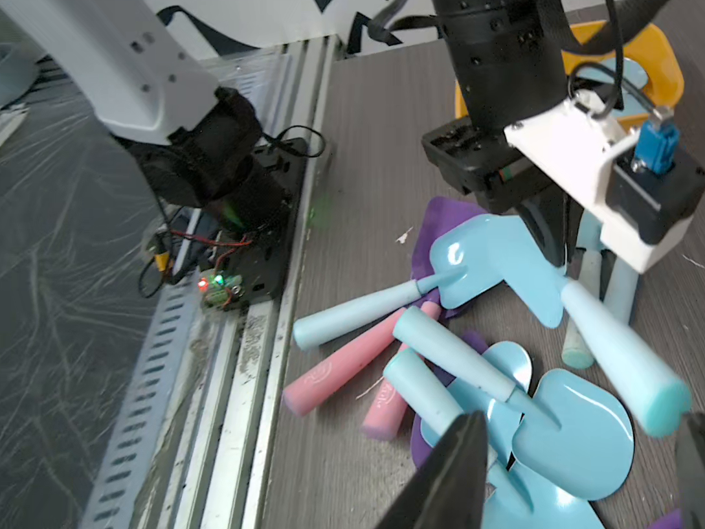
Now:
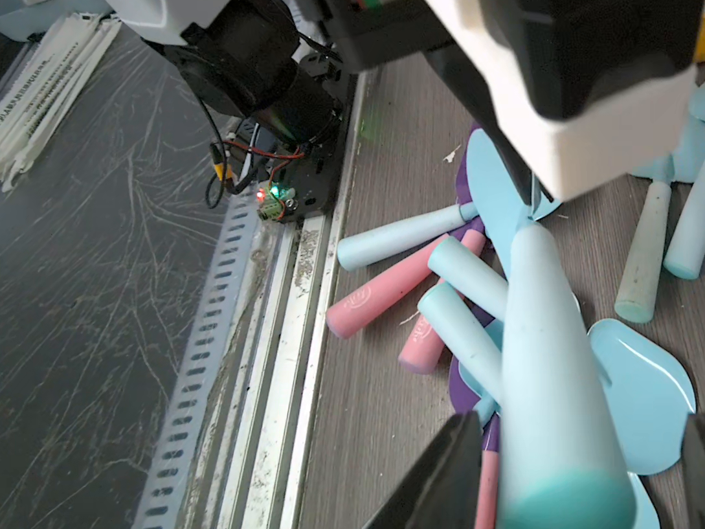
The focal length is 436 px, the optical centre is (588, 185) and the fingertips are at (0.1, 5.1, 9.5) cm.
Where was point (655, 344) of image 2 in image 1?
[596, 385]
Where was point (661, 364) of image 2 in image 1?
[601, 402]
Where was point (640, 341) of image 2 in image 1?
[584, 385]
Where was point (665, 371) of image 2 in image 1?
[605, 407]
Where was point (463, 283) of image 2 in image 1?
[426, 347]
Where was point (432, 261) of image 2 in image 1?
[397, 329]
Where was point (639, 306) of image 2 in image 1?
[583, 352]
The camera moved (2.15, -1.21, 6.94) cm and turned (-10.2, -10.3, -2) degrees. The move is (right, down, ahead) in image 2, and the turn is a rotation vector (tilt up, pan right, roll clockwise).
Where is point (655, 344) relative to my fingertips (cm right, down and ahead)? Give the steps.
In image 1: (596, 385)
Lens distortion: small, but non-square pixels can throw off triangulation
Depth by eye ≈ 28.9 cm
Right of the camera ≈ 4.4 cm
Down from the camera ≈ 9.8 cm
Offset = (right, down, depth) − fingertips = (4.4, 9.8, 28.9) − (0.1, 5.1, 9.5) = (4.3, 4.7, 19.4) cm
Between the fingers? no
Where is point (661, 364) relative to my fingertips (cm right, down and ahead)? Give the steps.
In image 1: (601, 402)
Lens distortion: small, but non-square pixels can throw off triangulation
Depth by eye ≈ 28.4 cm
Right of the camera ≈ 4.7 cm
Down from the camera ≈ 10.9 cm
Offset = (right, down, depth) − fingertips = (4.7, 10.9, 28.4) − (0.1, 5.1, 9.5) = (4.6, 5.8, 18.9) cm
Between the fingers? no
